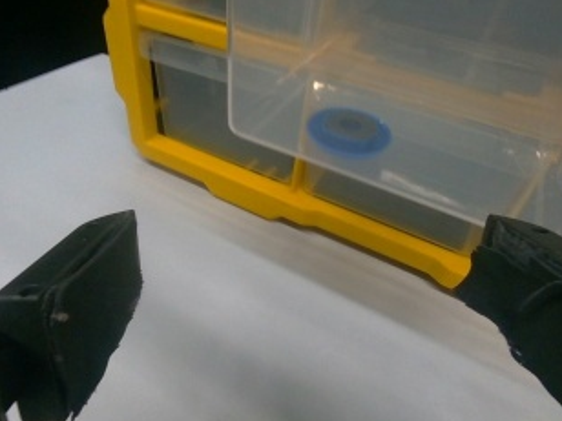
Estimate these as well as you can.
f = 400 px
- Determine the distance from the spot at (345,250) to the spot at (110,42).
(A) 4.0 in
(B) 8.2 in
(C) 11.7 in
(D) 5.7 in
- (B) 8.2 in
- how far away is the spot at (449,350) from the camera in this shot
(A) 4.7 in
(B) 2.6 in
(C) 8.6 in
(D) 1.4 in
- (C) 8.6 in
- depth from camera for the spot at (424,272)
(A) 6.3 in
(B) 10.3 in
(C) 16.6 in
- (B) 10.3 in
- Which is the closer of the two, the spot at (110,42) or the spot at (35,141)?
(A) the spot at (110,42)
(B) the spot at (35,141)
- (A) the spot at (110,42)
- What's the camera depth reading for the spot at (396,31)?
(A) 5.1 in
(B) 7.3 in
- (B) 7.3 in
